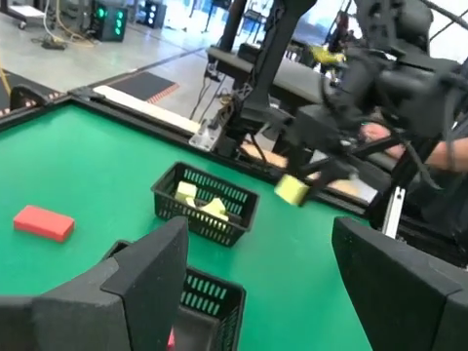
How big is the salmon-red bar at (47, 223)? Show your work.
Physical size ≈ 6.9 cm
Edges: (17, 215), (71, 230)
Size in the image = √((71 - 17)² + (230 - 215)²) = 56 px
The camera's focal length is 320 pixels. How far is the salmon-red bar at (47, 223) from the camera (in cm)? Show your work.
Distance = focal length × physical size / size in the image = 320 × 6.9 / 56 = 39.4 cm
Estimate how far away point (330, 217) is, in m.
0.696
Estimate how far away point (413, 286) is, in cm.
6.5
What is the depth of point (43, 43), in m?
3.683
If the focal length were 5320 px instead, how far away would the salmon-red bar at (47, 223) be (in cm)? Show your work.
Distance = focal length × physical size / size in the image = 5320 × 6.9 / 56 = 655.5 cm
